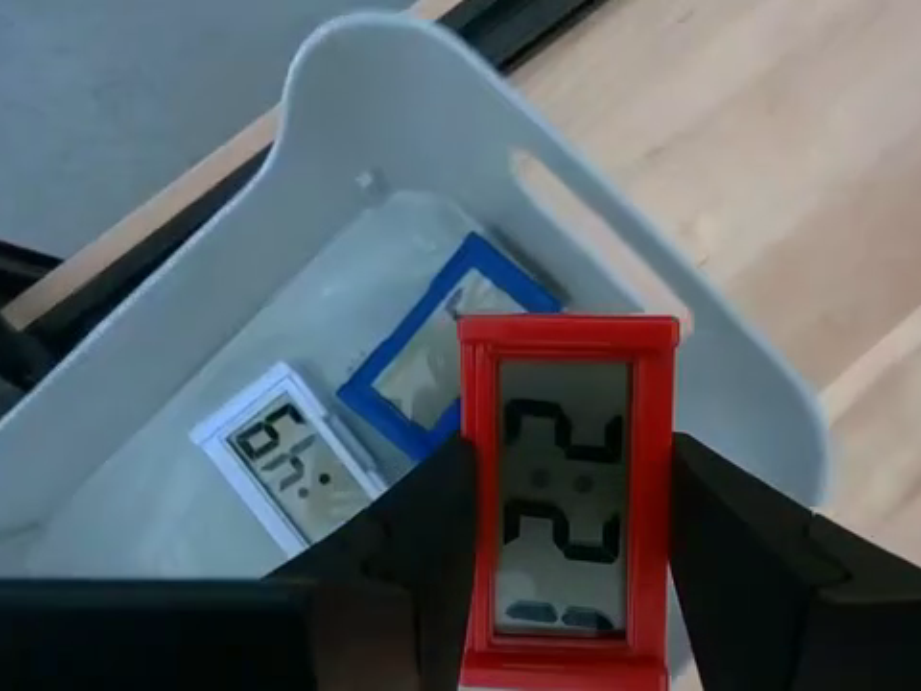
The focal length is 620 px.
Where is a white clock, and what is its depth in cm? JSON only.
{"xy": [292, 459], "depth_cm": 18.8}
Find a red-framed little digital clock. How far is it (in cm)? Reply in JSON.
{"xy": [565, 373], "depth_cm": 10.0}
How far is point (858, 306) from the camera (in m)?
0.21
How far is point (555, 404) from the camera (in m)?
0.10
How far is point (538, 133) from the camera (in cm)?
12.8
